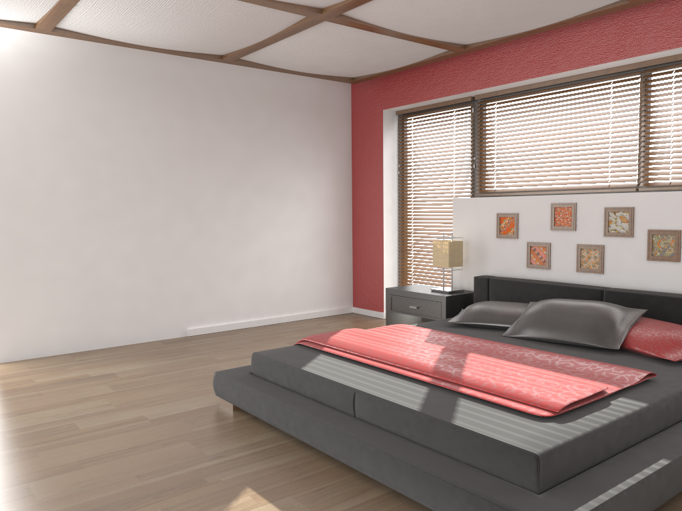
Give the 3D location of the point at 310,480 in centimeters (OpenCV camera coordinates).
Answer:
(-12, 92, 241)

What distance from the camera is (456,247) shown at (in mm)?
4822

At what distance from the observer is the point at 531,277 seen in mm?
4522

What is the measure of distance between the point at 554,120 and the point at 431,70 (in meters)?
1.29

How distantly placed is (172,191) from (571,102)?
131 inches

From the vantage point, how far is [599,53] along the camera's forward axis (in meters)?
4.11

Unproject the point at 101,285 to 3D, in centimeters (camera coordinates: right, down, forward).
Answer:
(-194, 24, 478)

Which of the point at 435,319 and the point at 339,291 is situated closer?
the point at 435,319

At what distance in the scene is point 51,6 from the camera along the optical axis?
11.9 ft

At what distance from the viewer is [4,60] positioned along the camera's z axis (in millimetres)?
4278

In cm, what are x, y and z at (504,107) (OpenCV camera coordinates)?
(137, -124, 495)

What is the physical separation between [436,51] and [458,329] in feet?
7.56

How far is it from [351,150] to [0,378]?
387 centimetres

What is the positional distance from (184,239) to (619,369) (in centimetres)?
369

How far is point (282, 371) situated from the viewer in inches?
121

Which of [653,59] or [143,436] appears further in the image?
[653,59]

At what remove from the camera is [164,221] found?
5.08 meters

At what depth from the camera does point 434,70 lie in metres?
5.31

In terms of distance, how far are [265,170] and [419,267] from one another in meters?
1.78

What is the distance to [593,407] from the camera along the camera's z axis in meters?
2.34

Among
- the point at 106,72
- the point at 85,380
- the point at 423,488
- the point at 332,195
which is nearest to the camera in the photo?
the point at 423,488

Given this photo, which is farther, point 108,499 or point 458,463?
point 108,499

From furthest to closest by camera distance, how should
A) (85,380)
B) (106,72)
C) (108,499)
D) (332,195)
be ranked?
(332,195) > (106,72) > (85,380) > (108,499)
